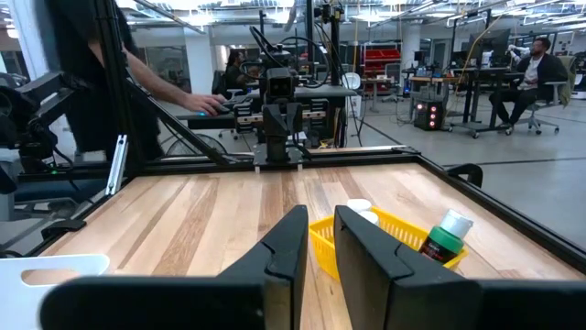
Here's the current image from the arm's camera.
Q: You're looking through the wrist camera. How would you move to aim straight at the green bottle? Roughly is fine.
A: Shift it 143 millimetres to the right and 128 millimetres down.
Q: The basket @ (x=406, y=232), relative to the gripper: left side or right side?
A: Right, no doubt.
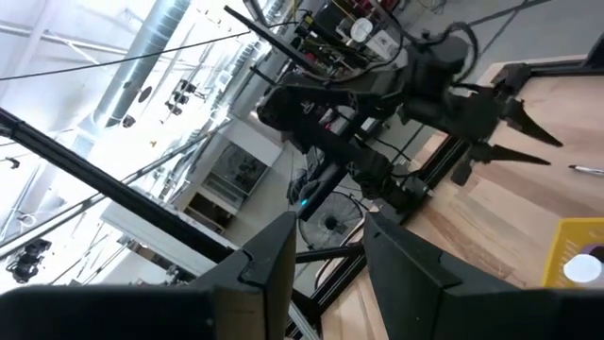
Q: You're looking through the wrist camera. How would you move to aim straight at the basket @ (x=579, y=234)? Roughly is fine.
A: Shift it 291 millimetres to the right and 125 millimetres down.
